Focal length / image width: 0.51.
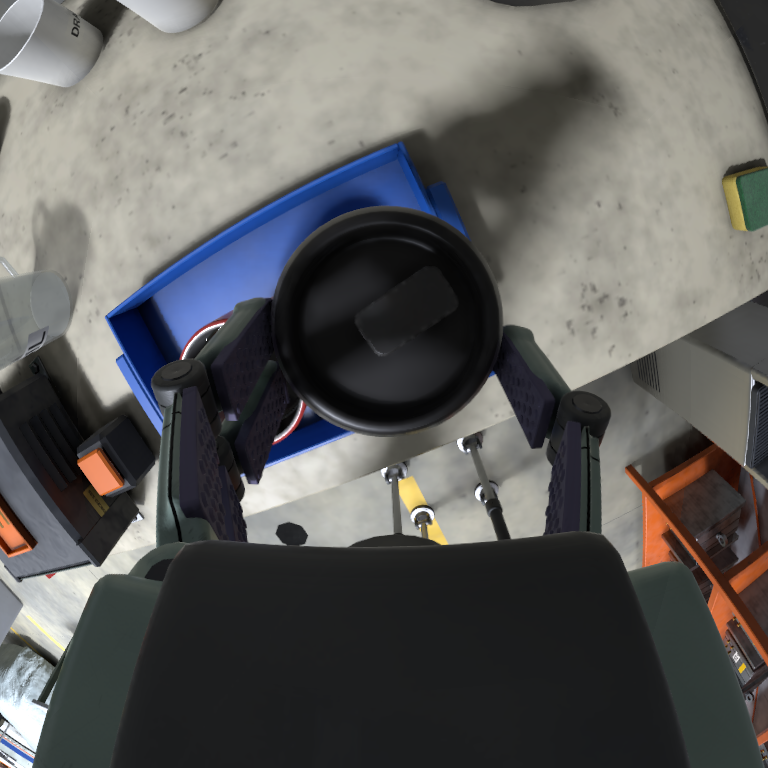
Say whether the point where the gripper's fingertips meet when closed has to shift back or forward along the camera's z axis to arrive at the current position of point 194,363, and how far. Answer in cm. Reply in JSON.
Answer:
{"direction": "back", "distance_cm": 4.1}

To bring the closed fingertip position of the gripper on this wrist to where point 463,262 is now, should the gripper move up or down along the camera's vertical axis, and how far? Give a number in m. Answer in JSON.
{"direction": "up", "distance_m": 0.034}

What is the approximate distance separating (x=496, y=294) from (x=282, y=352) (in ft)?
0.242

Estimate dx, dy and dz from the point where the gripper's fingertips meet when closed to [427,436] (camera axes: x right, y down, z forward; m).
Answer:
(0.043, 0.060, 0.266)

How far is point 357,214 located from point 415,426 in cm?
7.3

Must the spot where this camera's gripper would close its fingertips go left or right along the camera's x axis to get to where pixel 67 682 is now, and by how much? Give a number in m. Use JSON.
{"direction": "left", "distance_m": 0.038}

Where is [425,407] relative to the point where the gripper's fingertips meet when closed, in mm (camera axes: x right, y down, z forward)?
(13, 14, 2)

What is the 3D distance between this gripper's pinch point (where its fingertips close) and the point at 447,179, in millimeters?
251

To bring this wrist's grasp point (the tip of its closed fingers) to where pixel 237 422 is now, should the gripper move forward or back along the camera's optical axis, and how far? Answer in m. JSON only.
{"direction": "back", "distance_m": 0.019}

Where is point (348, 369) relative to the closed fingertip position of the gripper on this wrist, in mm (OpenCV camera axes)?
(-14, 1, 4)

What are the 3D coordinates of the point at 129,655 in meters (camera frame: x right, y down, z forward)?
(-0.029, 0.031, 0.030)

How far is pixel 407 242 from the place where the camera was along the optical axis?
0.126 metres

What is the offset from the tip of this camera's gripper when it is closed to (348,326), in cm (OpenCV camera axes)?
(-1.4, -1.4, 0.1)

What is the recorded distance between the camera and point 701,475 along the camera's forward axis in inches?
49.73

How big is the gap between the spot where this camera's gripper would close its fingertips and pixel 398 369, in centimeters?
0.5

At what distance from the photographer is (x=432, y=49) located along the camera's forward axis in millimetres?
258

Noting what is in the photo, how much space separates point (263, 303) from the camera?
0.127 m

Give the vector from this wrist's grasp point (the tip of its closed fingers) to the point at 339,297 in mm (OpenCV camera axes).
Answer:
(-17, -24, -2)

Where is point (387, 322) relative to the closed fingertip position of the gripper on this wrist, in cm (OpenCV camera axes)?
(0.0, -1.5, -0.3)

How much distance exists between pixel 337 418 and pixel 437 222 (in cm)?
7.3
